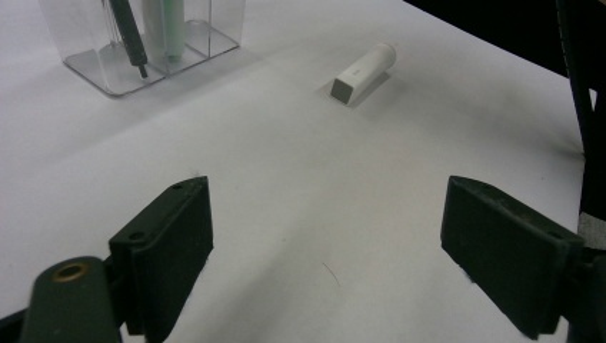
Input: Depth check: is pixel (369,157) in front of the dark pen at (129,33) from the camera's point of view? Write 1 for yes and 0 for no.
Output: 0
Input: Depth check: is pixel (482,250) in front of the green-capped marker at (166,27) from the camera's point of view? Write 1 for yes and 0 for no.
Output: 1
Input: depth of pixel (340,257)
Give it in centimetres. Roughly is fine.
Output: about 16 cm
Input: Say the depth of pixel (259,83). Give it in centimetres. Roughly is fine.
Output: about 25 cm
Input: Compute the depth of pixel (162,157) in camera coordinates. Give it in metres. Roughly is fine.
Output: about 0.18 m
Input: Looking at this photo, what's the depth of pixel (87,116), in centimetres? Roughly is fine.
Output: about 19 cm
